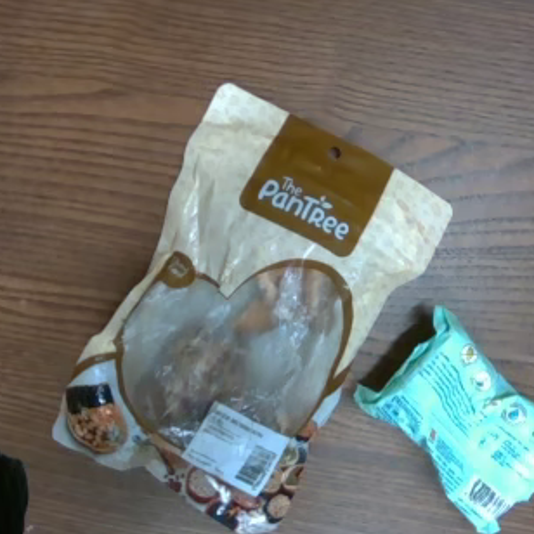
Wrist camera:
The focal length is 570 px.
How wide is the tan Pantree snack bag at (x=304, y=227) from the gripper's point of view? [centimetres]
The tan Pantree snack bag at (x=304, y=227): about 12.9 cm.
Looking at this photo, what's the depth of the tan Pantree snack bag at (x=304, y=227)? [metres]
Close to 0.305 m.
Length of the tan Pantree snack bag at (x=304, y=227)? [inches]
About 8.5 in.
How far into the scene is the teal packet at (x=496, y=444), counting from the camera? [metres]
About 0.310 m from the camera.
